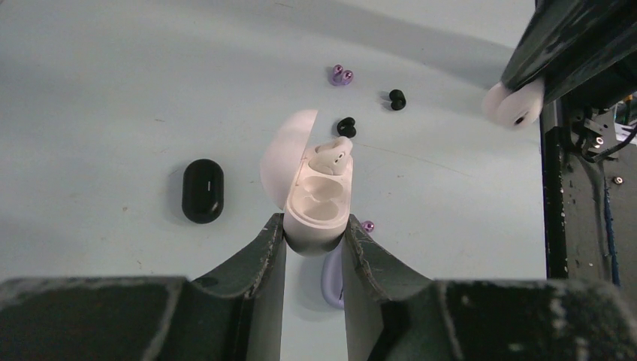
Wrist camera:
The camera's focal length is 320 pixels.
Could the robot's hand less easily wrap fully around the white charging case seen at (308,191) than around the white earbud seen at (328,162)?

yes

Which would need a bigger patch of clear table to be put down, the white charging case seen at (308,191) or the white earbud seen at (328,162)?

the white charging case

